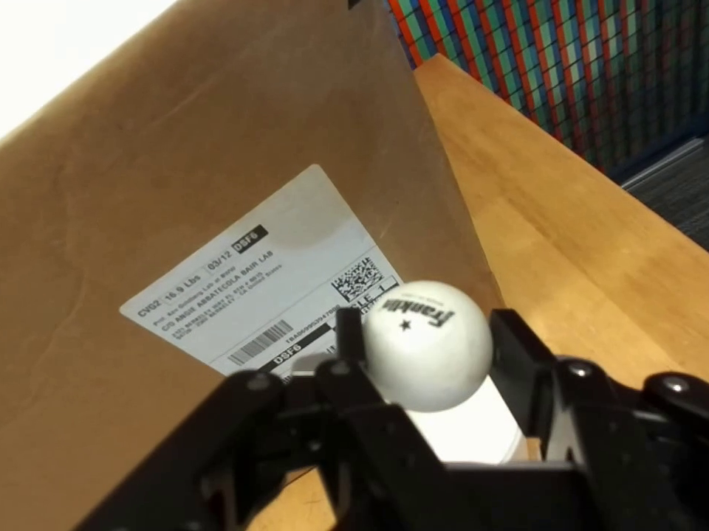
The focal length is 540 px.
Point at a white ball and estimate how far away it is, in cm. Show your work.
Location: (426, 332)
Endpoints: (421, 281), (436, 411)
Size in the image = sqrt((436 - 421)^2 + (411 - 281)^2) = 131 px
Actual size ≈ 3.8 cm
Distance from the camera = focal length * actual size / size in the image = 540 * 3.8 / 131 = 15.7 cm
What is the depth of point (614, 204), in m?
0.401
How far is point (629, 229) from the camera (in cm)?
38.5
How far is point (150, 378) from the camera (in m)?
0.254
